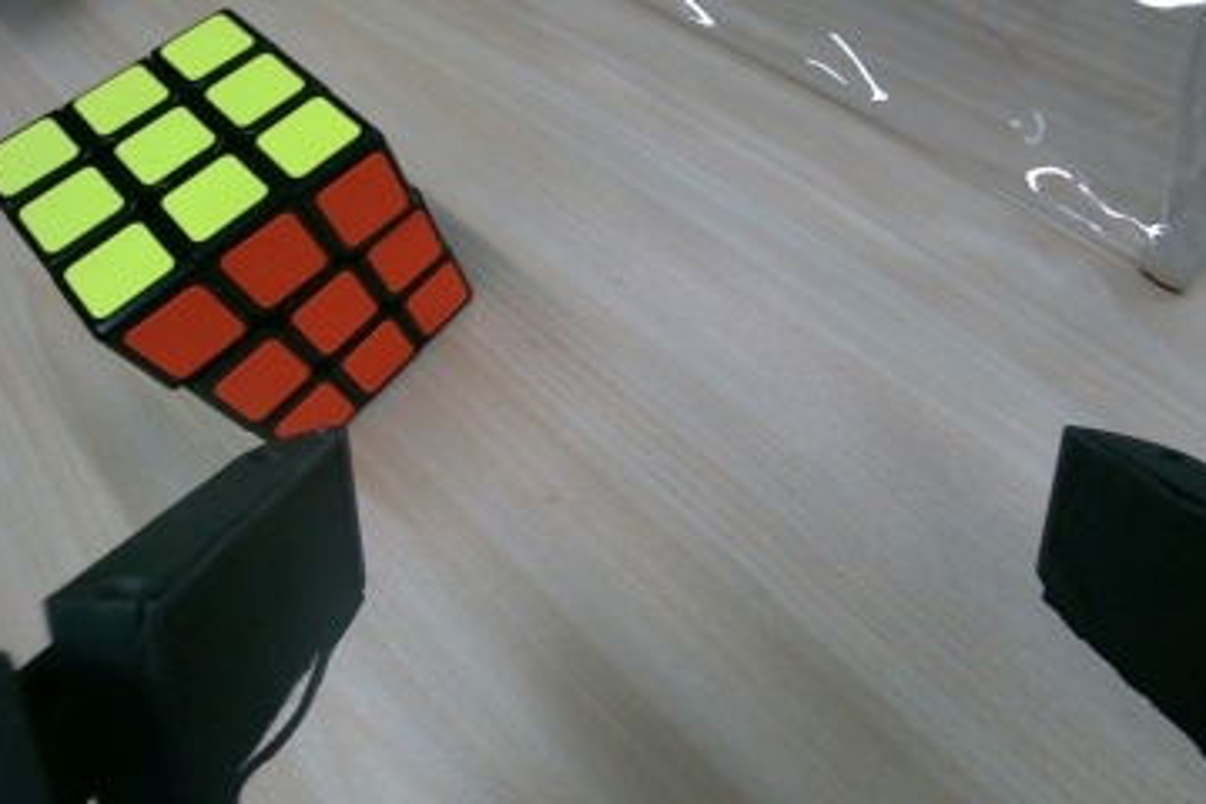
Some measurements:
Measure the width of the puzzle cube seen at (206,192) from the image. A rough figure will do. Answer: 5 centimetres.
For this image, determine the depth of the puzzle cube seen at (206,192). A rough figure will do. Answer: 12 centimetres.
